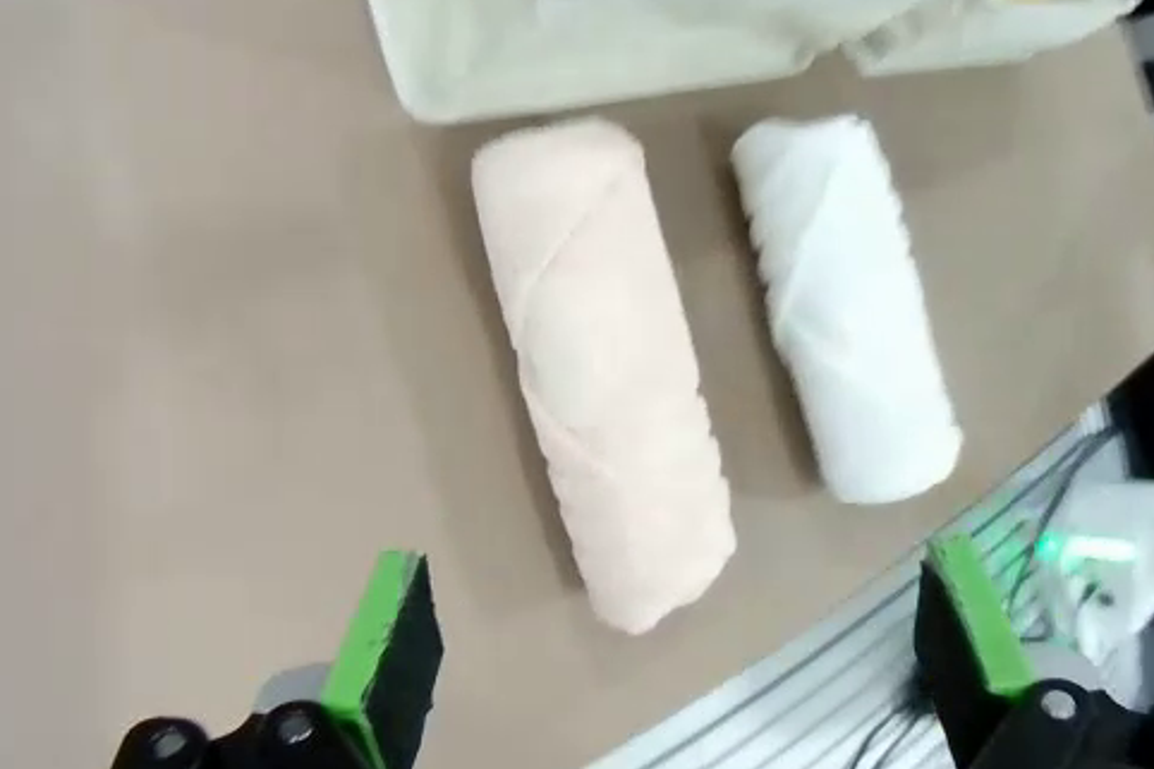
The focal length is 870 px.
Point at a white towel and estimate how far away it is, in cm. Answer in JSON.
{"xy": [817, 192], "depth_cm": 43.2}
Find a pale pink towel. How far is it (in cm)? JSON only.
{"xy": [587, 293], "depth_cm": 34.4}
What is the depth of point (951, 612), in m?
0.115
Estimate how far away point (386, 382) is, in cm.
35.1
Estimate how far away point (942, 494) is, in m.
0.554
